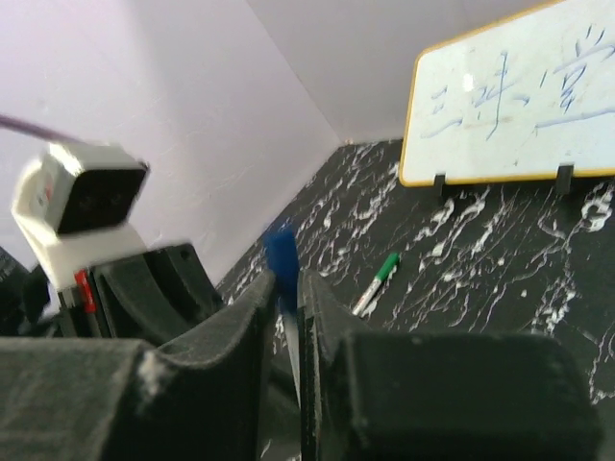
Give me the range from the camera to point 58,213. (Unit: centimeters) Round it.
About 17 cm.
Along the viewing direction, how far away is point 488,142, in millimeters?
Maybe 460 mm.
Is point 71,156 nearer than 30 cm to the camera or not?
Yep
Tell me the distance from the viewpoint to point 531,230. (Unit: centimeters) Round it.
40 cm or so.
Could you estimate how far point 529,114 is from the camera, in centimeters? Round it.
Close to 43 cm.
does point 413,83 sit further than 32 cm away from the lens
Yep
